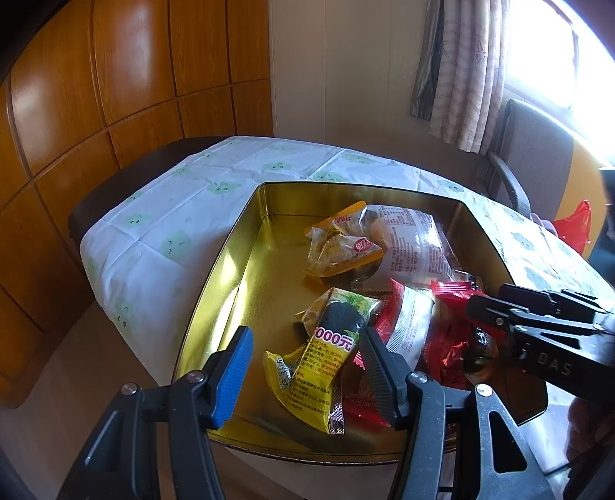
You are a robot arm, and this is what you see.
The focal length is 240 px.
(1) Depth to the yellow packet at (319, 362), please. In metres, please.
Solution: 0.144 m.
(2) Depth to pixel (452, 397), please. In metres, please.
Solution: 0.064 m.
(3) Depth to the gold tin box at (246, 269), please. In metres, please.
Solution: 0.252 m.
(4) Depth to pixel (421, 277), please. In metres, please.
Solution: 0.194 m.
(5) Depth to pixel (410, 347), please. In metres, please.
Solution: 0.146 m.
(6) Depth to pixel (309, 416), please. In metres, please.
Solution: 0.130 m.
